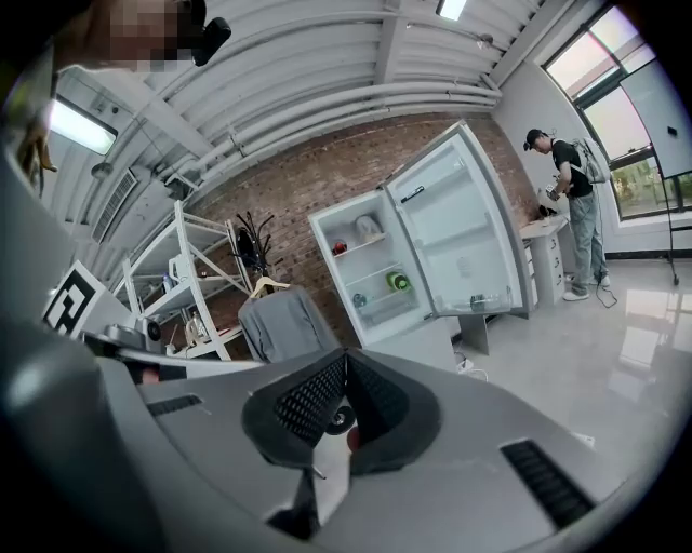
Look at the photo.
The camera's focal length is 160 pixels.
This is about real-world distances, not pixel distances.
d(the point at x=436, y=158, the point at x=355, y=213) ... 0.577 metres.
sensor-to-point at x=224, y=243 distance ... 1.389 metres.
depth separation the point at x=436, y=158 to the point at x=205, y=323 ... 0.225 metres.
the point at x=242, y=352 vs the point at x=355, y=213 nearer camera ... The point at x=355, y=213.
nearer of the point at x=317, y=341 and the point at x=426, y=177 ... The point at x=426, y=177.
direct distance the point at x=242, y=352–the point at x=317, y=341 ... 1.041 metres.
